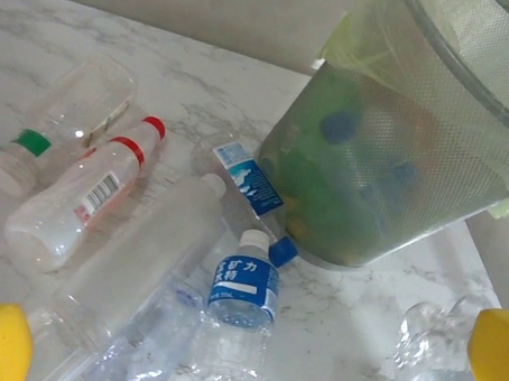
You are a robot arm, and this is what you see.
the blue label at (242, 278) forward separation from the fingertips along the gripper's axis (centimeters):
24
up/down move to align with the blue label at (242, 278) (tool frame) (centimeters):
19 down
